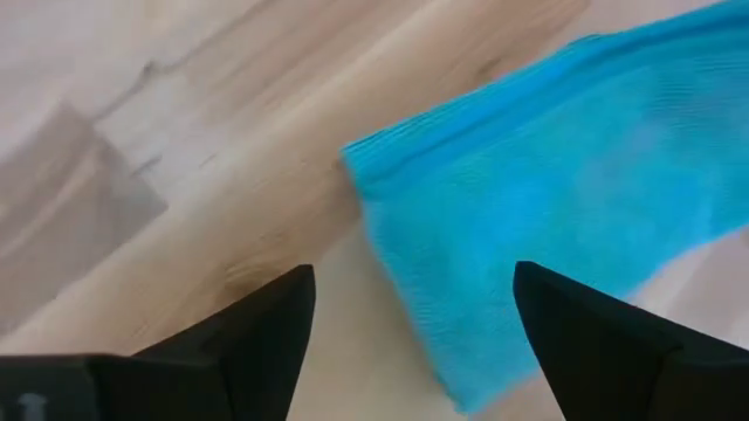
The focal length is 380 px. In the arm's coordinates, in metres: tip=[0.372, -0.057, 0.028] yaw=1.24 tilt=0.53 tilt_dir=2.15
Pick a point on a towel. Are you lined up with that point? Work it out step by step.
Towel: at (574, 171)
Spot straight below the gripper: (378, 272)
Offset right in the picture ≈ 0.085 m
Offset up in the picture ≈ 0.040 m
Picture right, in the arm's axes = (cos(yaw), sin(yaw)) = (cos(1.24), sin(1.24)) = (0.325, 0.946)
Picture up, in the arm's axes = (-sin(yaw), cos(yaw)) = (-0.946, 0.325)
Move = offset right × picture right + offset up × picture up = 0.085 × (0.325, 0.946) + 0.040 × (-0.946, 0.325) = (-0.010, 0.093) m
New position = tip + move = (0.372, -0.057) + (-0.010, 0.093) = (0.362, 0.036) m
Length of the move = √((-0.010)² + 0.093²) = 0.094 m
Lined up (within 0.02 m)? 0.094 ≥ 0.02, so no
